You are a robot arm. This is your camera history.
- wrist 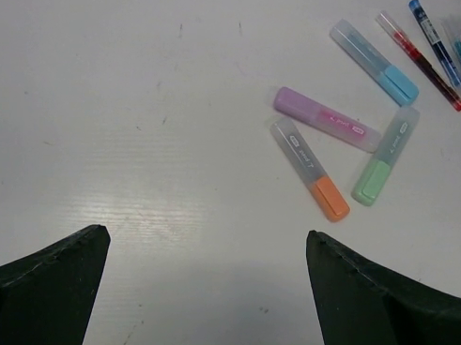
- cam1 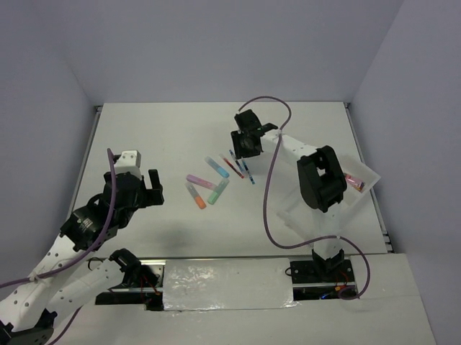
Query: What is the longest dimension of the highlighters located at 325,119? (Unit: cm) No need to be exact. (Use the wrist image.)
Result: around 12 cm
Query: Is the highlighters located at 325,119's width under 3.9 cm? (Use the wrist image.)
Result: yes
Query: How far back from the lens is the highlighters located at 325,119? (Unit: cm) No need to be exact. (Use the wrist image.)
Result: around 37 cm
